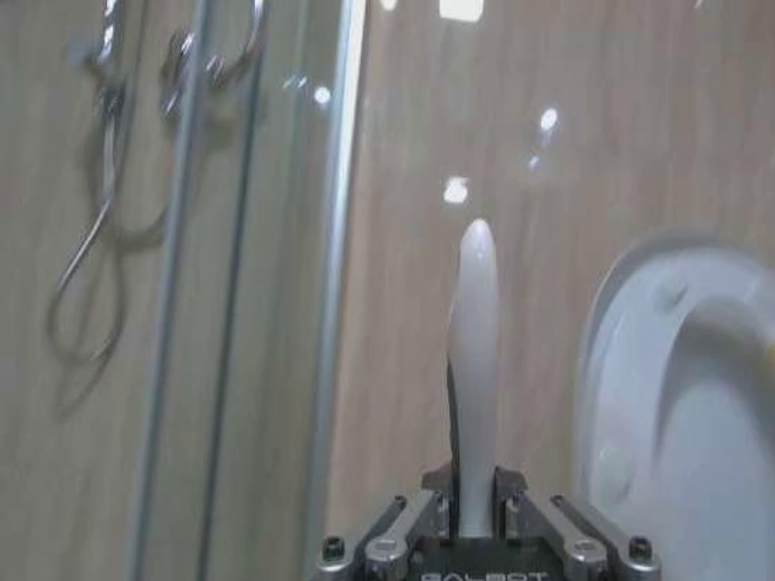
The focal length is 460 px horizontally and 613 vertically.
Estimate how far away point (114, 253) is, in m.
0.895
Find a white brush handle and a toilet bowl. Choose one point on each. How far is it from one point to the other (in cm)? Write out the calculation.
White brush handle: pixel (474, 310), depth: about 17.3 cm
Toilet bowl: pixel (747, 461), depth: about 62.7 cm
Gap in the image plane: about 42.3 cm
Depth gap = 62.7 - 17.3 = 45.4 cm
Distance = sqrt(gap in the image plane^2 + depth gap^2) = sqrt(42.3^2 + 45.4^2) = 62.1 cm
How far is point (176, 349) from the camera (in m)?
0.499
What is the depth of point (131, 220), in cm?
90.5
